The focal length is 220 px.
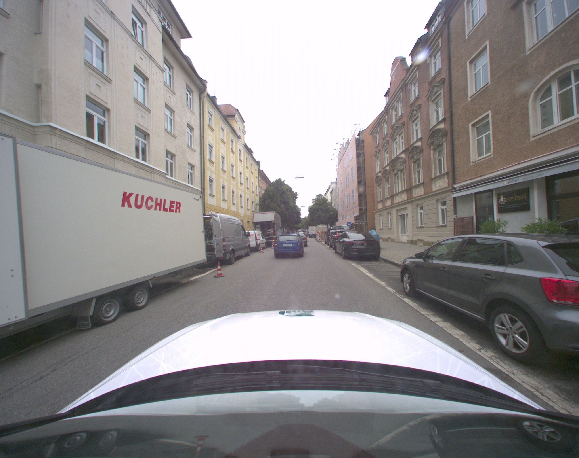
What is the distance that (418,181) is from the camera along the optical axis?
17.5 metres

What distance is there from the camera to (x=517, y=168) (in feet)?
29.5

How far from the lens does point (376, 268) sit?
8.59 meters

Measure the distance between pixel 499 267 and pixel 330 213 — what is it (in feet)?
182

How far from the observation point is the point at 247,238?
1446 cm

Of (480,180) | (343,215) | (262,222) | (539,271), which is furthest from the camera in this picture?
(343,215)

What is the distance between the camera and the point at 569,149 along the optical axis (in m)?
7.19

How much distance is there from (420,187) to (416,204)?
1.36 meters

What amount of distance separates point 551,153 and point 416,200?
9.78 meters

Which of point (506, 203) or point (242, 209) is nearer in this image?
point (506, 203)

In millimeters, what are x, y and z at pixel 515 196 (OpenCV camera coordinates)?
(9402, -1315, 9199)

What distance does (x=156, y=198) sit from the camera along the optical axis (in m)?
5.29

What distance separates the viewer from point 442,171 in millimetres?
14746

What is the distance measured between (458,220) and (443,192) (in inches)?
87.1

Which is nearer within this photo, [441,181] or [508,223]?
[508,223]

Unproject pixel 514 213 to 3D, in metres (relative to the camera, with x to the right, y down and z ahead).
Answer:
(9.56, -0.62, 9.37)

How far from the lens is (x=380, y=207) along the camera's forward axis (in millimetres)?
26199

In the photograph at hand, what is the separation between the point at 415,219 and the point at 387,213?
6203 mm

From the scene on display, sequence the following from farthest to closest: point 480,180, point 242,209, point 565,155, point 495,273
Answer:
point 242,209 > point 480,180 > point 565,155 > point 495,273

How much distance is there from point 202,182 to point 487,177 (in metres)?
21.8

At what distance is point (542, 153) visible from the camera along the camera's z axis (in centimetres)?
816

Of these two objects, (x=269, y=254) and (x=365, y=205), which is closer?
(x=269, y=254)

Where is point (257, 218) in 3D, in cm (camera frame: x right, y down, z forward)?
(-408, -105, 2452)
